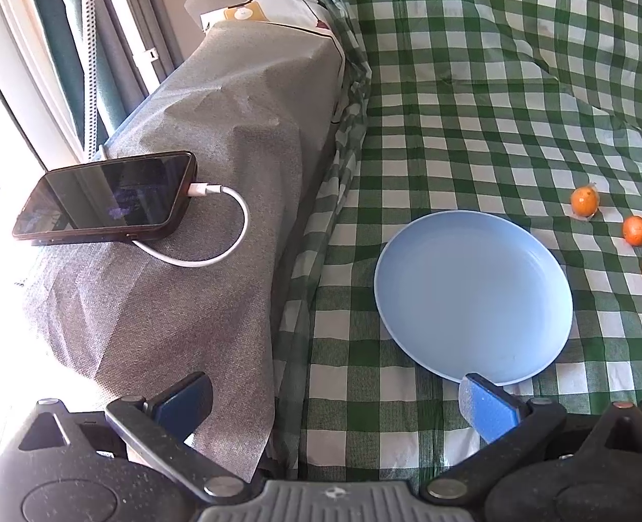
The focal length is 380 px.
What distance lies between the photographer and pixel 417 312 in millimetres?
334

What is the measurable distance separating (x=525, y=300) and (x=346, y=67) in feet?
1.357

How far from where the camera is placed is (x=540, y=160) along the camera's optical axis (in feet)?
1.489

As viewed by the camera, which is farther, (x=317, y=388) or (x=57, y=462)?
(x=317, y=388)

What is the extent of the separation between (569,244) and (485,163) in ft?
0.525

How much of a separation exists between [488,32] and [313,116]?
1.177ft

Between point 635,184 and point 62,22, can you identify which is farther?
point 62,22

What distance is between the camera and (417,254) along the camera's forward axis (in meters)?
0.369

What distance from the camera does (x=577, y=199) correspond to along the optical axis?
38.7 cm

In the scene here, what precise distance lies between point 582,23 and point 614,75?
0.114m

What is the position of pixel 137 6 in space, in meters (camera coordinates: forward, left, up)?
(0.649, 0.424, 0.588)

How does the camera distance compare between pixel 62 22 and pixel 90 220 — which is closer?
pixel 90 220

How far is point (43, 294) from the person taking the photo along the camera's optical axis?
199 millimetres

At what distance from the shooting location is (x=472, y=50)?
0.515 m

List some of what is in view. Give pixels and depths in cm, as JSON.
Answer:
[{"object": "phone", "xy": [105, 200], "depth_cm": 23.6}]

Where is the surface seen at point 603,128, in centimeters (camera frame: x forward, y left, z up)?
(45.8, -44.9, 22.3)

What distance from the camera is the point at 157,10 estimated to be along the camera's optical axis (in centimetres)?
73.3

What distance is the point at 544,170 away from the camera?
0.444 metres
